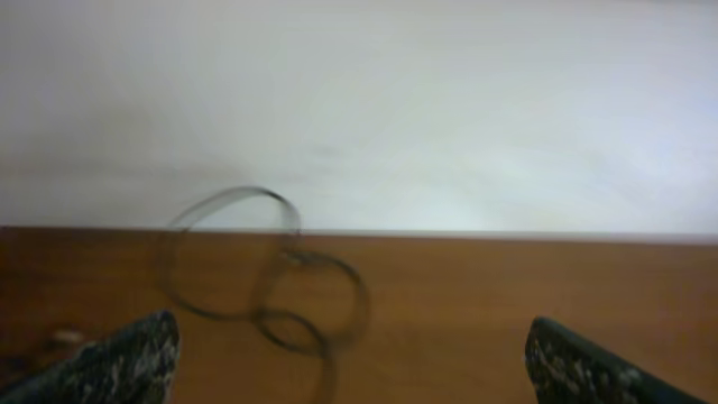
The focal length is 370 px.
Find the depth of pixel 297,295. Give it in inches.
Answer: roughly 20.0 in
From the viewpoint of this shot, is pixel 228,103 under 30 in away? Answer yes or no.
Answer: yes
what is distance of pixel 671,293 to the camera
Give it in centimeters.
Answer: roughly 54.0 cm
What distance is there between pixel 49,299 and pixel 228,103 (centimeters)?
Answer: roughly 37.3 cm
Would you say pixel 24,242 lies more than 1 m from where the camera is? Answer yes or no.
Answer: no
